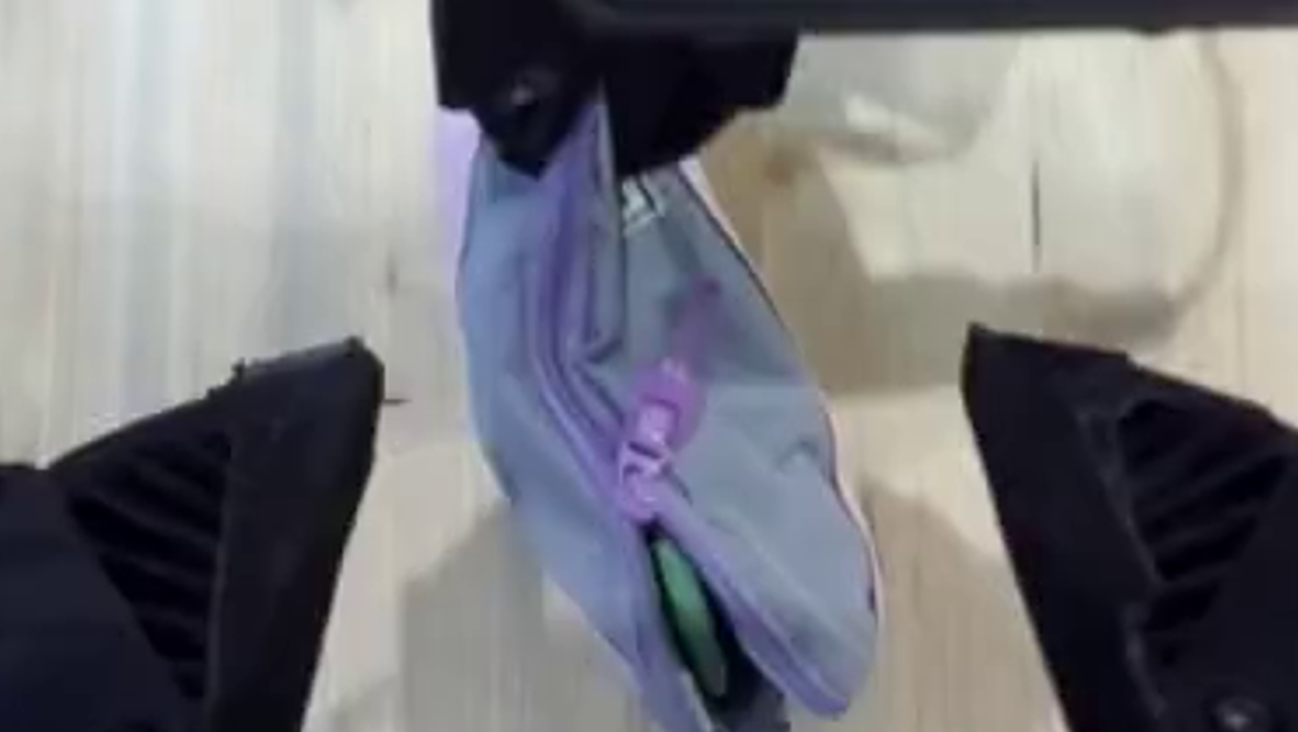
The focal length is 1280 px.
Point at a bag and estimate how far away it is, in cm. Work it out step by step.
Position in the image: (645, 397)
Edge pixels: (527, 175), (790, 702)
Apparent size = √((790 − 527)² + (702 − 175)²) = 589 px
True size ≈ 15.1 cm
Distance from the camera = focal length × true size ÷ apparent size = 1280 × 15.1 ÷ 589 = 32.8 cm
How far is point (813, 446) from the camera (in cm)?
35.8
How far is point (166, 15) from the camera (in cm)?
43.0
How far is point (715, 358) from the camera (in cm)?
35.0
